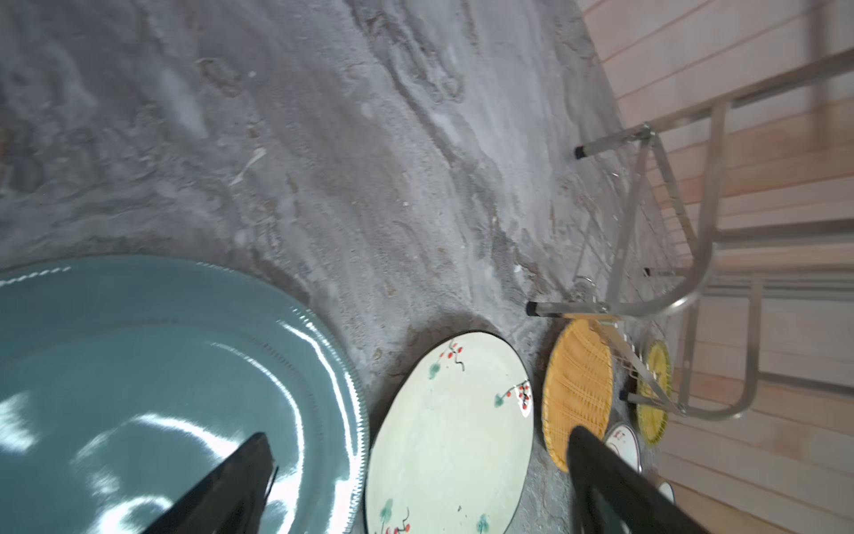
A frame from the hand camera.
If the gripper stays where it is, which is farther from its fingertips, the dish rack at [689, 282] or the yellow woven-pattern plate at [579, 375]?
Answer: yellow woven-pattern plate
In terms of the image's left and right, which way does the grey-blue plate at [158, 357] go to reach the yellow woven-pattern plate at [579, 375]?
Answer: right
